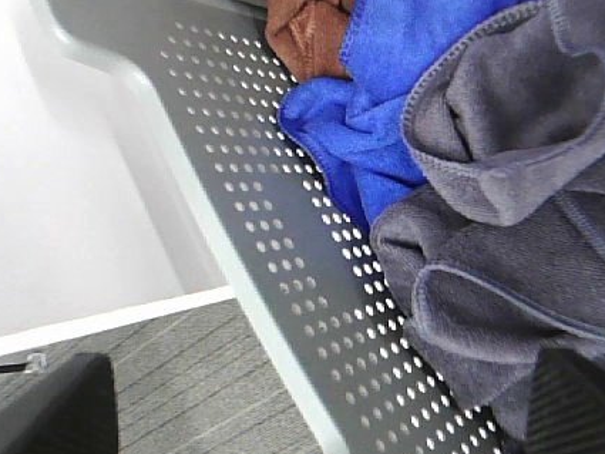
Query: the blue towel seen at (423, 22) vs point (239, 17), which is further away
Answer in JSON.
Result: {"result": "point (239, 17)"}
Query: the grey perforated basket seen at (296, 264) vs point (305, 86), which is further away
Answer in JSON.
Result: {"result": "point (305, 86)"}
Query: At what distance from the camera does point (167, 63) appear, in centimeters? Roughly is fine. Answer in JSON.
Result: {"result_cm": 32}
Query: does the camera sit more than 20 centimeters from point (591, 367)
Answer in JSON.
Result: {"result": false}
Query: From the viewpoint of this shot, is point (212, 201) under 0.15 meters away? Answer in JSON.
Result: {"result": false}
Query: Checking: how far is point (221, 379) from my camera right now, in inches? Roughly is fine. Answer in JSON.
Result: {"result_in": 59}
